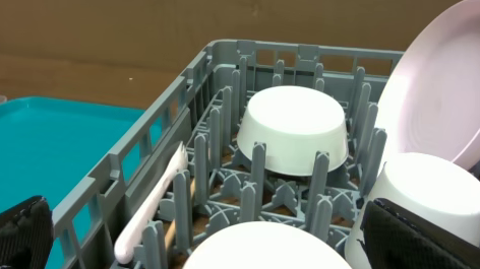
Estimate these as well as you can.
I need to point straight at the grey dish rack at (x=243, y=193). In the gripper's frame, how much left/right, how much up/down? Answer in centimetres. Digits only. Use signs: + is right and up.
[2.5, -8.9]

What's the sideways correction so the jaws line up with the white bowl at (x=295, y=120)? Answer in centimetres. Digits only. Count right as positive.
8.3

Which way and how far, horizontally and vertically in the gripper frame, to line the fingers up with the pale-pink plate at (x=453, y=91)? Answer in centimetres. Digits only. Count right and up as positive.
[22.5, -5.2]

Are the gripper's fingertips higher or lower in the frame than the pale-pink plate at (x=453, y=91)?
lower

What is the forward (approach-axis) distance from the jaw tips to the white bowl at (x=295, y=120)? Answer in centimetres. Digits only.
20.7

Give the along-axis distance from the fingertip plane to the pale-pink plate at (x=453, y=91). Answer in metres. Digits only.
0.204

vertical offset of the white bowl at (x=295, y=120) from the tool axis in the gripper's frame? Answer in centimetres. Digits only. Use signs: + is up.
-8.4

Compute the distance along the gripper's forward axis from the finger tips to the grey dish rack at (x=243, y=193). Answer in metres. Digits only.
0.111

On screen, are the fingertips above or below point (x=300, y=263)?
above

